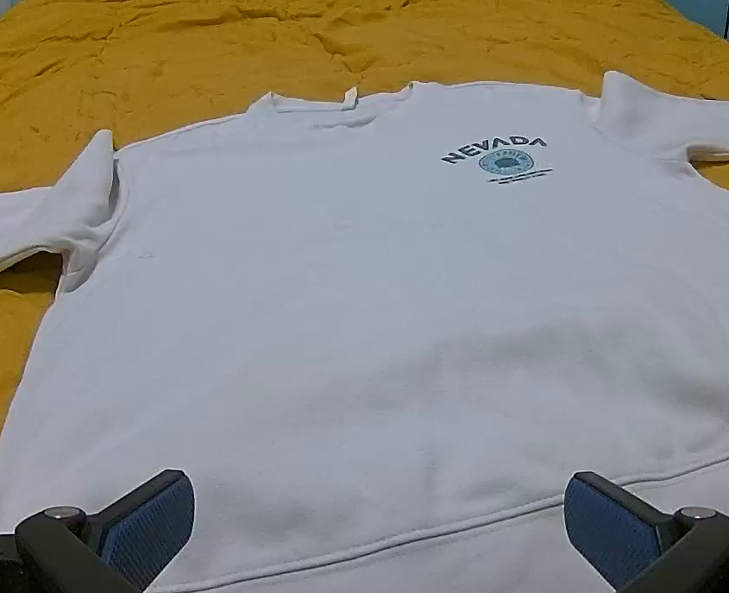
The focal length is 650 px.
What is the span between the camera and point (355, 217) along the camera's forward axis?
0.47 m

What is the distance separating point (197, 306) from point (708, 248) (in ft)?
1.05

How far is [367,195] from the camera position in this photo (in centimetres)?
49.5

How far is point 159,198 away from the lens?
50.6 cm

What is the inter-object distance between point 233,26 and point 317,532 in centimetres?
103.4

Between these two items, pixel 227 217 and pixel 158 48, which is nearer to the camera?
pixel 227 217

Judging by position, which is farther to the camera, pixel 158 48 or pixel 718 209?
pixel 158 48

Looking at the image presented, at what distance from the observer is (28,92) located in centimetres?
85.1

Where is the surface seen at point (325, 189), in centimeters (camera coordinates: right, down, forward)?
(-3.1, -8.5, 50.5)

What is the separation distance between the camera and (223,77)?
0.79m

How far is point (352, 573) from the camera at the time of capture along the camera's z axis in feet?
0.68

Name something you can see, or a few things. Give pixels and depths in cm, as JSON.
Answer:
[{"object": "white sweatshirt", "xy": [374, 302], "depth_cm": 33.3}]

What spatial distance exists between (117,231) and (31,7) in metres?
1.05

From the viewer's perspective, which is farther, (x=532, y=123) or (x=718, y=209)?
(x=532, y=123)

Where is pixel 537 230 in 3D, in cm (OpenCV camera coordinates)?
(11.6, -4.5, 41.8)

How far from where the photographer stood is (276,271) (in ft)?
1.28

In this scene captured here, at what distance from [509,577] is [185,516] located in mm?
128

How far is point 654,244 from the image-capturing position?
15.01 inches
